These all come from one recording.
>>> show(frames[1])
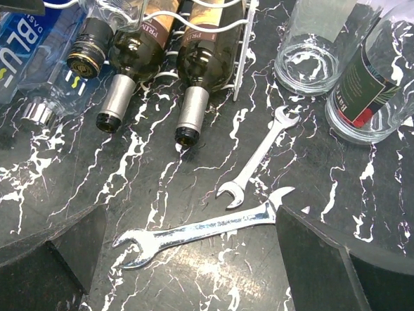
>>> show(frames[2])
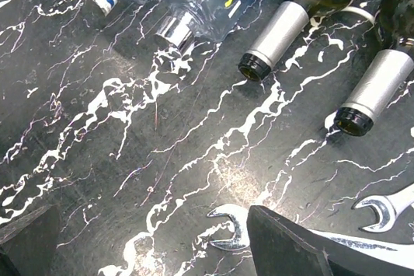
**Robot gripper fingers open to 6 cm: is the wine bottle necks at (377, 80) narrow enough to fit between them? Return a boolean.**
True

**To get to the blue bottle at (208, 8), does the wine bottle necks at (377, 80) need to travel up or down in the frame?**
Up

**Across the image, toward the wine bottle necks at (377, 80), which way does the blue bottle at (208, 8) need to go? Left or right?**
Right

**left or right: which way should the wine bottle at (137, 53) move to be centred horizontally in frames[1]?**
Right

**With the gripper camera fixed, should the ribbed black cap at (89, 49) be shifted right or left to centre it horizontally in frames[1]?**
Right

